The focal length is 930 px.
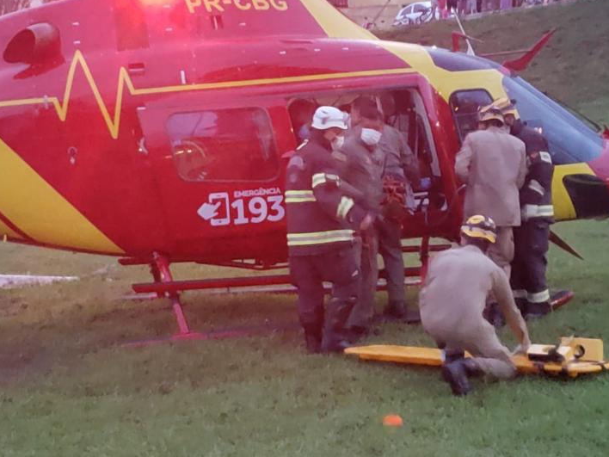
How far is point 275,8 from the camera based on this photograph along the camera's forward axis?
9.09 metres

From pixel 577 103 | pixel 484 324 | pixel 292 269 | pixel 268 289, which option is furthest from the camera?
pixel 577 103

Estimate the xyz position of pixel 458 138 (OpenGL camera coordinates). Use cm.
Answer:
(146, 85, -885)

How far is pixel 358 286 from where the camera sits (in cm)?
762

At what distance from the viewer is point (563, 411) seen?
5866mm

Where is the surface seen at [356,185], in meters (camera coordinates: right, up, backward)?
(0.43, 0.36, -7.77)

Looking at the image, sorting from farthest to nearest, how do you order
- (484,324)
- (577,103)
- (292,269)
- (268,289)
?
(577,103)
(268,289)
(292,269)
(484,324)

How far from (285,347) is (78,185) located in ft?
7.79

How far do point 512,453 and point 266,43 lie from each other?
15.7 ft

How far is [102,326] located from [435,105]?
3919mm

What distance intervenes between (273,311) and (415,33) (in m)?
28.0

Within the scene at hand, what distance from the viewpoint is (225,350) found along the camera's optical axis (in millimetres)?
7916

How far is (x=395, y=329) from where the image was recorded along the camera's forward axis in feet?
27.5

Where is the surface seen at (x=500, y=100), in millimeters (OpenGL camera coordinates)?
(1734, 1135, -8240)

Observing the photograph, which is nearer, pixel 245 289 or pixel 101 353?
pixel 101 353

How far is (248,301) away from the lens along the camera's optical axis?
33.4 feet

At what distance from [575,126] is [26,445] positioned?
5.99 m

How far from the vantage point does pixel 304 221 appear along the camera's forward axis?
740cm

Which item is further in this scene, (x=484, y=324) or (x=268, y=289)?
(x=268, y=289)

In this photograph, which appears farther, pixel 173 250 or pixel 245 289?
pixel 245 289

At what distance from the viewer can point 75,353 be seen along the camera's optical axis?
830 cm

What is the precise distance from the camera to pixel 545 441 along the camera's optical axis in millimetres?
5447

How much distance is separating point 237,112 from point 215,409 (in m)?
3.00
